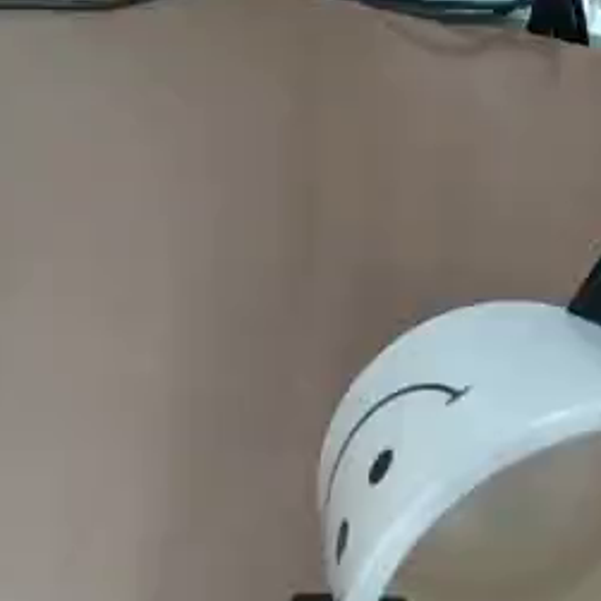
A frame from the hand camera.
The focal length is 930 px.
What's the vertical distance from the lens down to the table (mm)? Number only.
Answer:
400
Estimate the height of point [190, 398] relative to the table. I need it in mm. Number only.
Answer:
0
